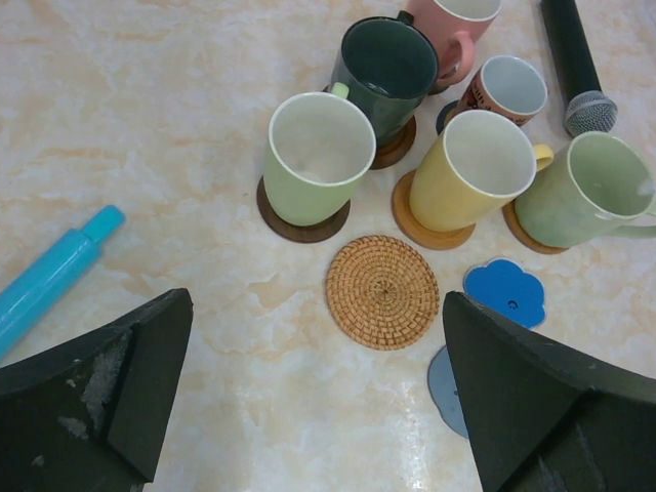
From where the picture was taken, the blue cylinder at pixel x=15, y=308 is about 31.3 centimetres away.
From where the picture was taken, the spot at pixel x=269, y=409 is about 35.7 centimetres away.
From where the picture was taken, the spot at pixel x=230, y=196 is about 41.2 centimetres away.
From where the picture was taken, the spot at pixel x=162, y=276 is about 37.4 centimetres away.
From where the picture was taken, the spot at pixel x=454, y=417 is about 38.7 centimetres away.
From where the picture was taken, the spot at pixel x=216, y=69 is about 45.7 centimetres away.
